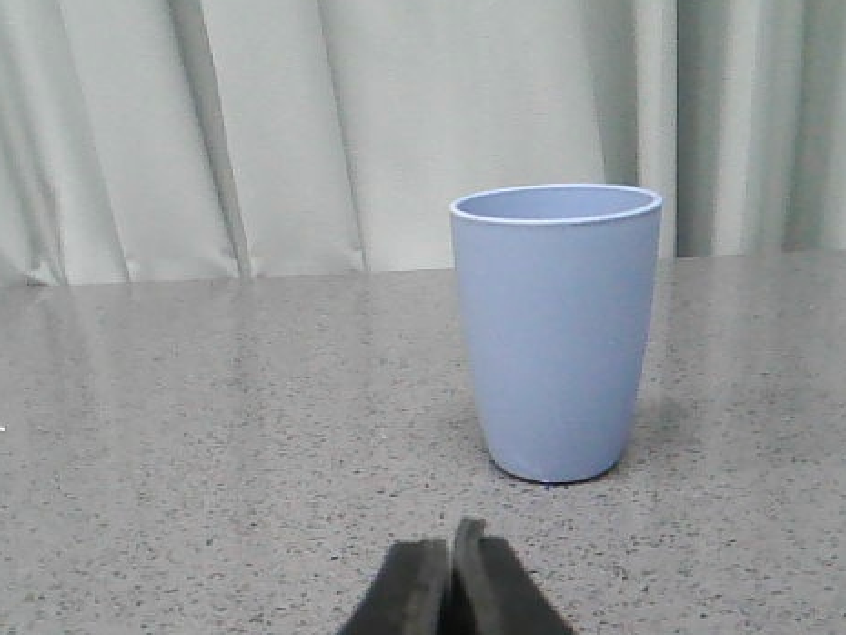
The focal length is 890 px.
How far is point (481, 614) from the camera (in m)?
0.090
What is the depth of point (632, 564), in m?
0.295
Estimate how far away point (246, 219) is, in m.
0.646
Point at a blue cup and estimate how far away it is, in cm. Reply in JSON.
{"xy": [552, 259], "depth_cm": 30.2}
